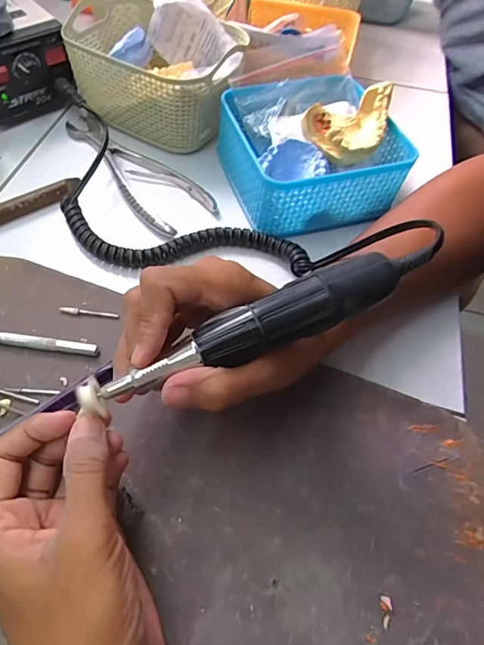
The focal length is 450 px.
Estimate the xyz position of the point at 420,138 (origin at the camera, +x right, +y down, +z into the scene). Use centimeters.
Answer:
(21.8, -23.1, 57.2)

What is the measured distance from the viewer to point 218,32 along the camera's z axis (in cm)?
40.7

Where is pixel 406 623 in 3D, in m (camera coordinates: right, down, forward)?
(0.079, 0.148, 0.252)

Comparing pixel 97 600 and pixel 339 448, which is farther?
pixel 339 448

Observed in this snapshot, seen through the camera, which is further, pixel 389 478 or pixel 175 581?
pixel 389 478

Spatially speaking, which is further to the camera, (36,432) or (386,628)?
(386,628)

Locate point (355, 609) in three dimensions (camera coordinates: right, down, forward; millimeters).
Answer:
(54, 143, 251)

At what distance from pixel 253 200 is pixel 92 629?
295 millimetres

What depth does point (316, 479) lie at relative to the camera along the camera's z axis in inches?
11.14

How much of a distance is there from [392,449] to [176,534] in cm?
14.1

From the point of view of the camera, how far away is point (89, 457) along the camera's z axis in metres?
0.204

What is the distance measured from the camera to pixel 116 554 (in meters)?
0.188

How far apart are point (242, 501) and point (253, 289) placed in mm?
124

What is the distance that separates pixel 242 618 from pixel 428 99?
55.4 cm

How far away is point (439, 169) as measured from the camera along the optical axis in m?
0.588

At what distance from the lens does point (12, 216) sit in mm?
354

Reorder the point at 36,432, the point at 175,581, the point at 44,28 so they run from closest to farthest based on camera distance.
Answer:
the point at 36,432
the point at 175,581
the point at 44,28

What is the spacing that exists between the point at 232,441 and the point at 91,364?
0.106 metres

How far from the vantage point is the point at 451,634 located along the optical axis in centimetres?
25.3

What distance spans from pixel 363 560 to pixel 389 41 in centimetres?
61.9

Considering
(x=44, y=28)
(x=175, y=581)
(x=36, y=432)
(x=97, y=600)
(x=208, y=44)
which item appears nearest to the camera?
(x=97, y=600)

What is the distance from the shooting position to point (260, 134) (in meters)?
0.393

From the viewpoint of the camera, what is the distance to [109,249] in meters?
0.342
